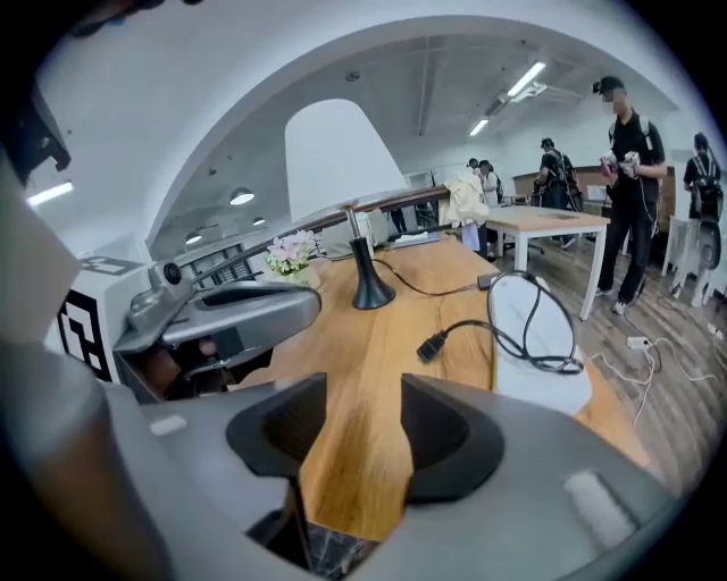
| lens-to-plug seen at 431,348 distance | 189 mm |
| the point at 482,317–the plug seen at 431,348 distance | 104 mm |
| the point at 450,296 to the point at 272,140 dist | 4177 mm |
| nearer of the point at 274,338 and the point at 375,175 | The point at 274,338 |
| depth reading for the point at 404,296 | 342 mm |
